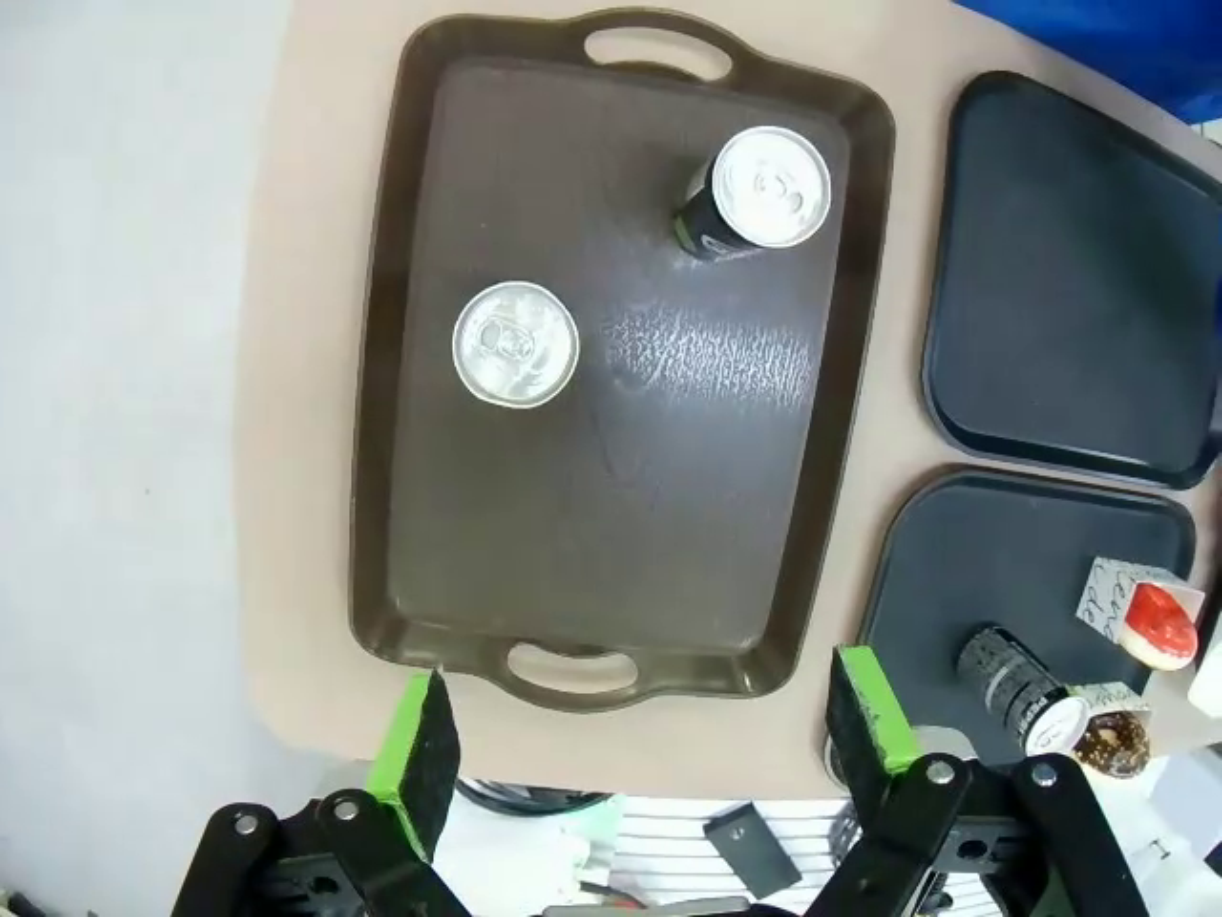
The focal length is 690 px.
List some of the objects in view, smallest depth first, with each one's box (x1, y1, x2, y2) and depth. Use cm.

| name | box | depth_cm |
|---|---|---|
| soda can | [674, 126, 832, 262] | 26.5 |
| soda can | [453, 281, 580, 409] | 27.6 |
| soda can | [957, 625, 1090, 755] | 35.1 |
| red and white pastry | [1119, 583, 1197, 671] | 38.5 |
| black tray | [924, 73, 1222, 489] | 40.5 |
| chocolate donut | [1073, 711, 1151, 779] | 42.3 |
| brown serving tray | [351, 10, 894, 711] | 42.4 |
| black tray | [861, 470, 1195, 764] | 44.2 |
| dark gray rectangular object | [703, 802, 802, 900] | 66.9 |

